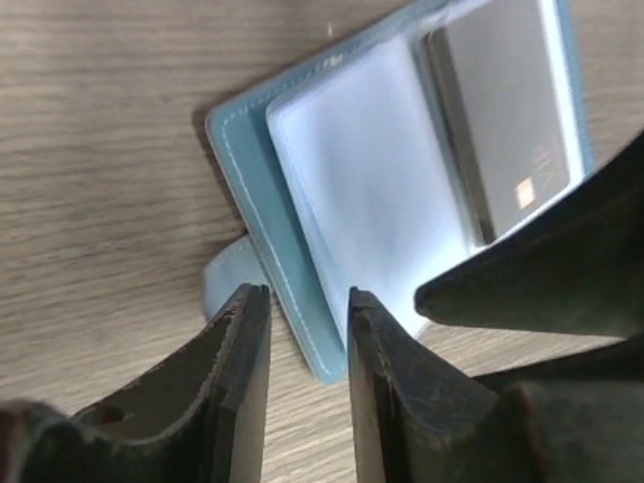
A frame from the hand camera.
[INFO] fingertip-to-light-blue card holder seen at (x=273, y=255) lateral offset: Left 1cm
[INFO] the pale grey credit card side relative to gripper (left/right): Right
[INFO] fingertip plane to the light-blue card holder: 3cm
